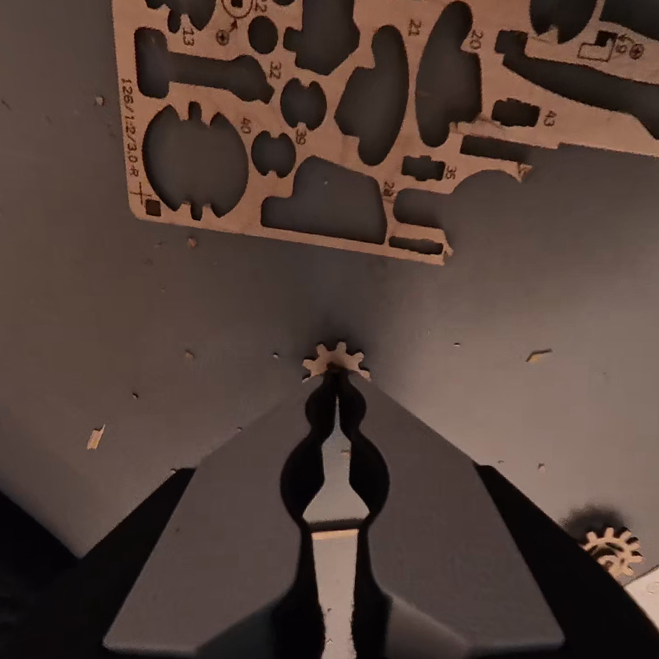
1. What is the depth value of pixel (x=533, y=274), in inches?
6.3 in.
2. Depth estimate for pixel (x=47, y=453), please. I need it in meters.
0.178 m.
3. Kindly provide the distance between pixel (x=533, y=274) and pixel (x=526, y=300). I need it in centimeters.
0.8 cm.
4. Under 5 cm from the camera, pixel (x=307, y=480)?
No.
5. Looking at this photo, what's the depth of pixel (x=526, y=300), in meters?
0.161 m.
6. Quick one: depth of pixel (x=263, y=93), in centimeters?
14.9 cm.
